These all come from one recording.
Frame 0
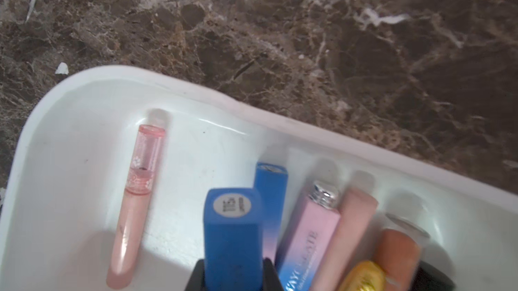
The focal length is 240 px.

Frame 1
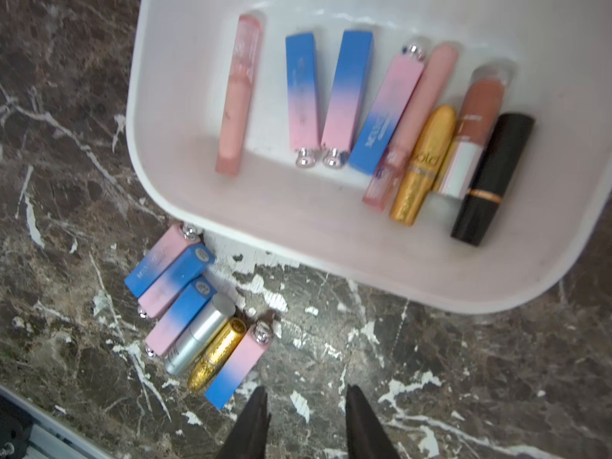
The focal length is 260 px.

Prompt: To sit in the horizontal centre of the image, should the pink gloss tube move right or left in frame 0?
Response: right

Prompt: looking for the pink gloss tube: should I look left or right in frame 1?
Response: right

